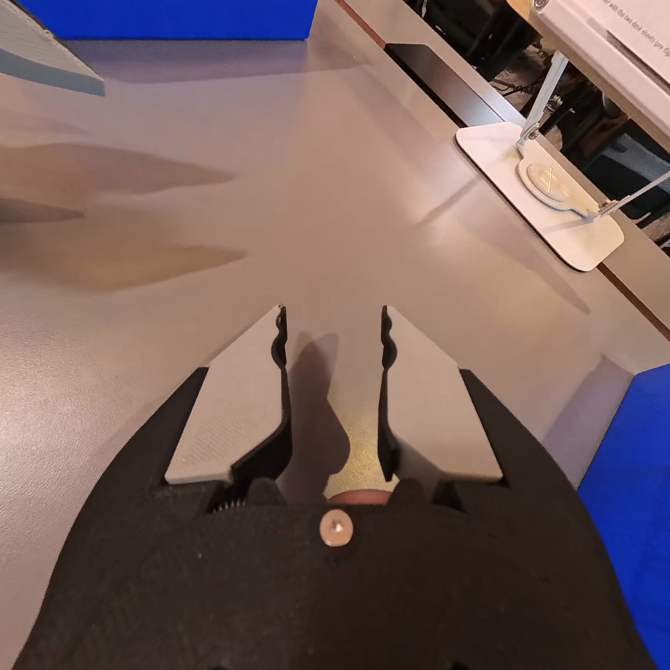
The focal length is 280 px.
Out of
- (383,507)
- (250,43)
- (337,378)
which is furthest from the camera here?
(250,43)

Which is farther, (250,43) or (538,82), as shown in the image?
(538,82)

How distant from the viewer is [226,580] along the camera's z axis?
43 millimetres

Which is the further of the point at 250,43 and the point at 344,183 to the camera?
the point at 250,43

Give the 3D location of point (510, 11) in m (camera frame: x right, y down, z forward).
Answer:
(0.880, -1.619, 1.408)

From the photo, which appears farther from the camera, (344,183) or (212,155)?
(344,183)

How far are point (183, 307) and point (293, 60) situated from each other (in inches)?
12.40

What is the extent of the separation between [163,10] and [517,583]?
396 millimetres

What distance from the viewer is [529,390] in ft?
0.705

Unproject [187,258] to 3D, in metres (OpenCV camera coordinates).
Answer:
(-0.091, -0.047, 0.173)

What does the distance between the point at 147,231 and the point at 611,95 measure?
356 millimetres

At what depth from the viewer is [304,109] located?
0.892 ft

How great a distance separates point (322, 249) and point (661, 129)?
26.0cm

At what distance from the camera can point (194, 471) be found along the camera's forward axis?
6.2 cm

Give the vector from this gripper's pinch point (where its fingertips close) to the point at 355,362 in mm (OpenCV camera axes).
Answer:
(13, 32, 27)

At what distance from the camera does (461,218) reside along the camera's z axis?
0.913ft

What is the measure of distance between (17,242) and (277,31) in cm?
33.1

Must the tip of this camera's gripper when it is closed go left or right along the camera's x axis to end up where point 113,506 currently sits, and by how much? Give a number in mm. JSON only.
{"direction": "left", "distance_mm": 44}

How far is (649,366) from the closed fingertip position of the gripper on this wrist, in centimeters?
33.4

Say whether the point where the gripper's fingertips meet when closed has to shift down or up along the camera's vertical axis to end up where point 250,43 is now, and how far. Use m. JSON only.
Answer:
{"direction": "up", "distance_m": 0.285}

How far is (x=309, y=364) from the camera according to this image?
0.170 m

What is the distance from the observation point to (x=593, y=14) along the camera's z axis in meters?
0.209

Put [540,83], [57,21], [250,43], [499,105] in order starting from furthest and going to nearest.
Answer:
[540,83]
[499,105]
[250,43]
[57,21]

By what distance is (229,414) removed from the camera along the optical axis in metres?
0.076

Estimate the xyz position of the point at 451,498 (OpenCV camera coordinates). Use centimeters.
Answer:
(2.5, 3.5, 6.0)

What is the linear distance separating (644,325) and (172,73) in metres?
0.517

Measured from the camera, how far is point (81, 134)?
0.185 m
